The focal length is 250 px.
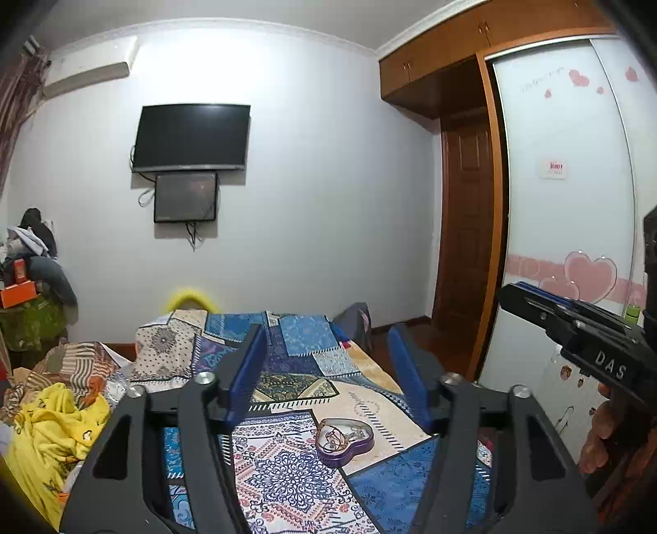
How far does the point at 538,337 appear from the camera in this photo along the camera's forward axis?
2.817ft

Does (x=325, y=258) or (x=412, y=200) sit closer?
(x=325, y=258)

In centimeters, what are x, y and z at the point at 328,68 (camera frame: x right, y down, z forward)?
(-0.2, -153.6, 153.9)

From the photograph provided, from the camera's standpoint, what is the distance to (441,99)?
5.222ft

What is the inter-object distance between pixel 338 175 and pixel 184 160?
1049mm

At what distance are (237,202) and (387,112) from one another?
1.44 m

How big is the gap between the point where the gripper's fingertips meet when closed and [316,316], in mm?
913

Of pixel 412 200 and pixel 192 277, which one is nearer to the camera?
pixel 192 277

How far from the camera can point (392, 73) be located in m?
1.59

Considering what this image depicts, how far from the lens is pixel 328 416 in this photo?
0.45 m

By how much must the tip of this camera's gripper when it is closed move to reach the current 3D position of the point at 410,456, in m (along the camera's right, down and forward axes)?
(0.132, 0.274, 0.175)

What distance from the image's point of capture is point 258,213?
1.54 meters

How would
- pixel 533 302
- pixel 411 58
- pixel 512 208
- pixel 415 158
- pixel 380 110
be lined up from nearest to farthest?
pixel 533 302, pixel 512 208, pixel 411 58, pixel 380 110, pixel 415 158

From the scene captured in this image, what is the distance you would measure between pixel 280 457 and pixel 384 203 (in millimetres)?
1881

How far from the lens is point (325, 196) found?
1717 millimetres

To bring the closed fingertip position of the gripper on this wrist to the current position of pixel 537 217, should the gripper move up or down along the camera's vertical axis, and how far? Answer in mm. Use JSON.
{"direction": "up", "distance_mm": 258}

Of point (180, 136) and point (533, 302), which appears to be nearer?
point (533, 302)

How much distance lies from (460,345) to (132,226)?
2.60 meters

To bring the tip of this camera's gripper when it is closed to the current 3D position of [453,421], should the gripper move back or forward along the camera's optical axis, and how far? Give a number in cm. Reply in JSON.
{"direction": "back", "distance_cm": 6.9}

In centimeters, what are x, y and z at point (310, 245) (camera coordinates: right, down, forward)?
(-12.6, -13.4, 173.0)

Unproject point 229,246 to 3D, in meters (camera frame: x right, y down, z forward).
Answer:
(-0.623, -0.117, 1.495)

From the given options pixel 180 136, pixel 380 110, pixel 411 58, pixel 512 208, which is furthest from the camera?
pixel 380 110

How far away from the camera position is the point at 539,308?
4.35 inches

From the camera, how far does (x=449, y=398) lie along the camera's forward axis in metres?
0.07

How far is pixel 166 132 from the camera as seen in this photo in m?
1.12

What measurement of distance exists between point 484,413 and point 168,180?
1.59 meters

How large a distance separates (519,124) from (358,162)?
119.0 centimetres
